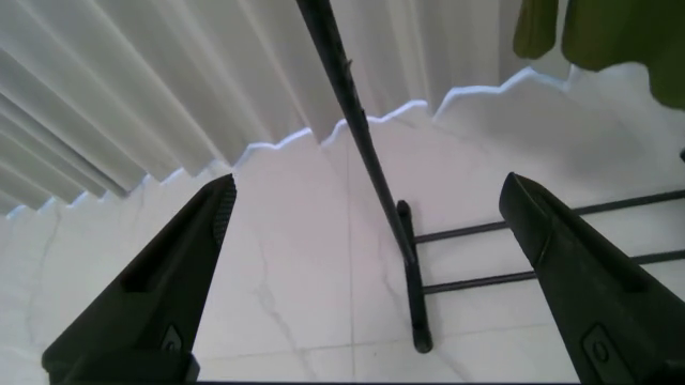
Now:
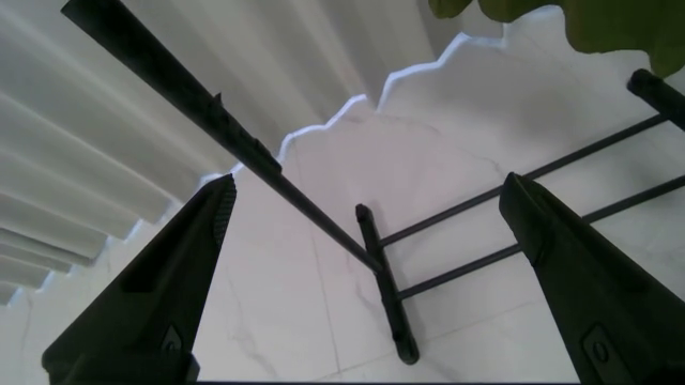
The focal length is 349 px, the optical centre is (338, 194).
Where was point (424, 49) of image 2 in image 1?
[492, 73]
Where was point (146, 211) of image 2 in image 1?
[189, 162]
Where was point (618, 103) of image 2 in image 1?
[668, 165]
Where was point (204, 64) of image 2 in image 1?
[291, 37]
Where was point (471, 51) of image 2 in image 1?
[535, 86]
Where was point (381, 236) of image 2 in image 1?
[416, 234]
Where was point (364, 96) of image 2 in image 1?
[424, 103]
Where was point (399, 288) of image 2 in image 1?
[424, 283]
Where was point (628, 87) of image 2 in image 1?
[681, 155]
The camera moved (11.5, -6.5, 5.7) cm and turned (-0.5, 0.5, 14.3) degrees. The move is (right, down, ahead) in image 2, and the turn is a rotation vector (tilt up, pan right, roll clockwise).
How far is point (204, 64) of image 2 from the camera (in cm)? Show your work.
In image 1: (291, 37)
Lens distortion: small
With the camera's turn undone = (291, 37) rotated by (0.5, -0.5, -14.3) degrees = (250, 50)
Shift in x = 250 − 204 = 46 px
Pixels from centre = 250 − 338 = -88 px
Depth = (focal length × move right − pixels from centre × move ahead) / shift = (349 × 11.5 − (-88) × 5.7) / 46 = (4013.5 − (-501.6)) / 46 = 4515.1 / 46 = 98.2 cm
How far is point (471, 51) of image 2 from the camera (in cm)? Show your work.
In image 1: (535, 86)
Lens distortion: small
With the camera's turn undone = (535, 86) rotated by (0.5, -0.5, -14.3) degrees = (499, 38)
Shift in x = 499 − 471 = 28 px
Pixels from centre = 499 − 338 = 161 px
Depth = (focal length × move right − pixels from centre × move ahead) / shift = (349 × 11.5 − 161 × 5.7) / 28 = (4013.5 − 917.7) / 28 = 3095.8 / 28 = 110.6 cm
